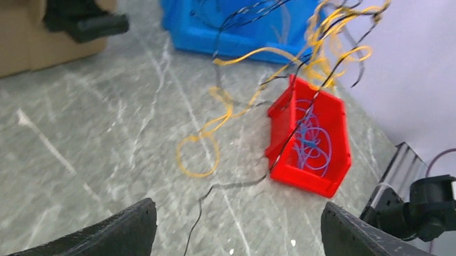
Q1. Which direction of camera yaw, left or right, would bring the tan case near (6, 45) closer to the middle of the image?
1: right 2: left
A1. 2

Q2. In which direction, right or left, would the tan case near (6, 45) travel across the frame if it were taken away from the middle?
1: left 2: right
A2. 1

